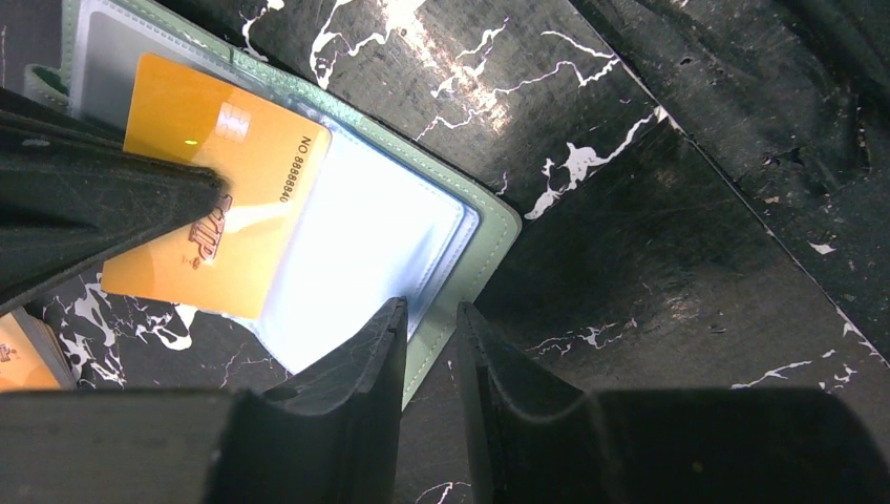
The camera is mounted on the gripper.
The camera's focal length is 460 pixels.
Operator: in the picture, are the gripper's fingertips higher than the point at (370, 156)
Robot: no
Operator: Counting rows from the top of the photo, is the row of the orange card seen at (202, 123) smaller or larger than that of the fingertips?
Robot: smaller
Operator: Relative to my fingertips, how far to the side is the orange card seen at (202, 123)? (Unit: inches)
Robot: 2.7 to the left
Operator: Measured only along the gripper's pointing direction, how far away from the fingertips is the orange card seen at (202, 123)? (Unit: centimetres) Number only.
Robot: 3.5
